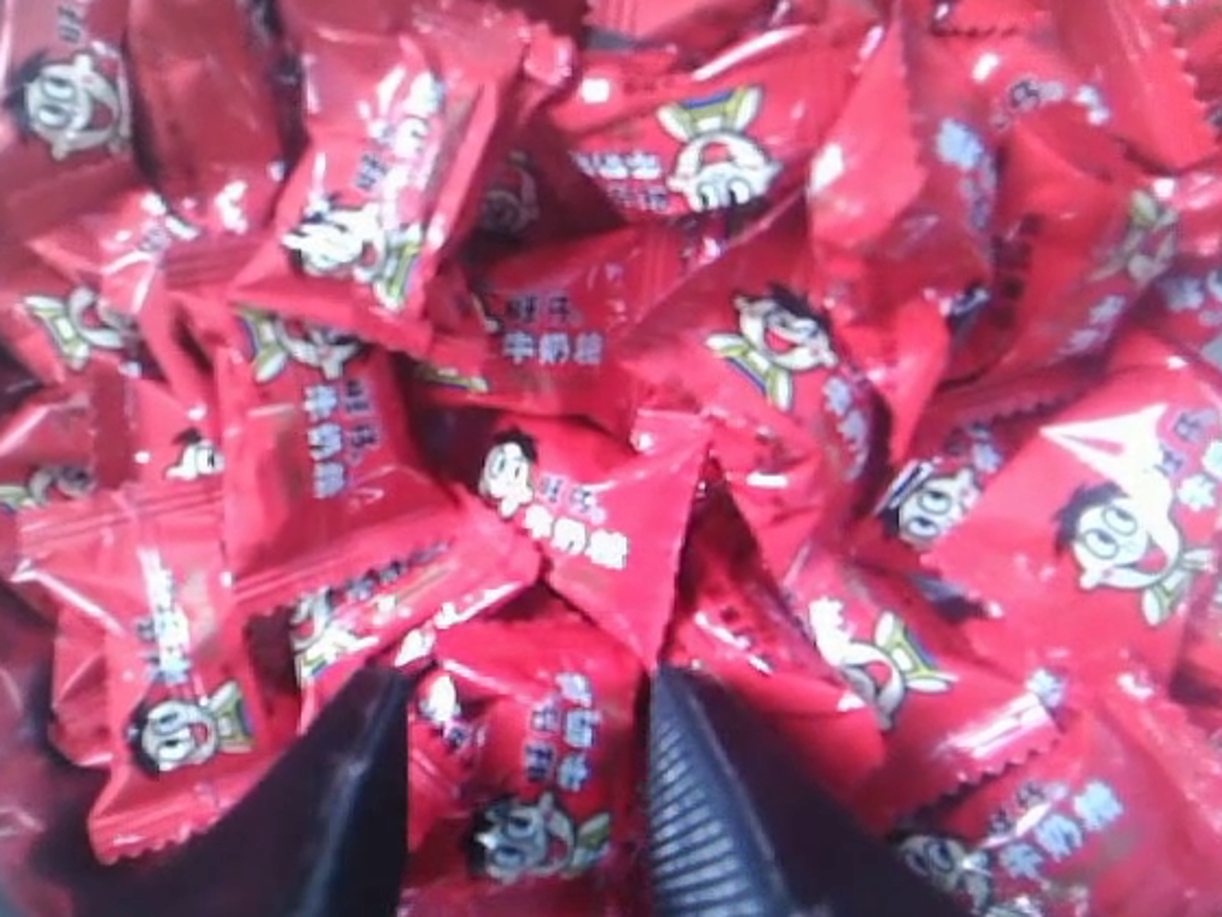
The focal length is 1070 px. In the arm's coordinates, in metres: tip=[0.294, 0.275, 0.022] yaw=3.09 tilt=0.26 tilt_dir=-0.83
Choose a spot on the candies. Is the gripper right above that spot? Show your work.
Candies: at (535, 817)
Where the gripper would land: (531, 742)
Offset right in the picture ~ 0.000 m
Offset up in the picture ~ -0.009 m
Picture right, in the arm's axes = (cos(yaw), sin(yaw)) = (cos(3.09), sin(3.09)) = (-0.999, 0.052)
Picture up, in the arm's axes = (-sin(yaw), cos(yaw)) = (-0.052, -0.999)
Move = offset right * picture right + offset up * picture up = 0.000 * (-0.999, 0.052) + (-0.009) * (-0.052, -0.999) = (0.000, 0.009) m
New position = tip + move = (0.294, 0.275) + (0.000, 0.009) = (0.294, 0.284) m
Length of the move = sqrt(0.000**2 + 0.009**2) = 0.009 m
Lined up (within 0.02 m)? 0.009 < 0.02, so yes
